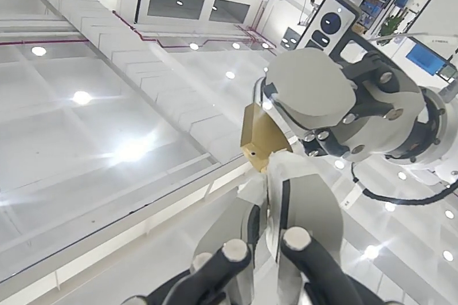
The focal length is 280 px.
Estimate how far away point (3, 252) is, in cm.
266.8
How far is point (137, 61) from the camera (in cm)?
457.6
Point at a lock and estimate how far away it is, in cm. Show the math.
Position in the image: (262, 140)
Edge pixels: (241, 150), (275, 123)
Apparent size = √((275 - 241)² + (150 - 123)²) = 43 px
Actual size ≈ 2.6 cm
Depth = focal length · actual size / apparent size = 280 · 2.6 / 43 = 16.9 cm
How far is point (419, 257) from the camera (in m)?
4.851
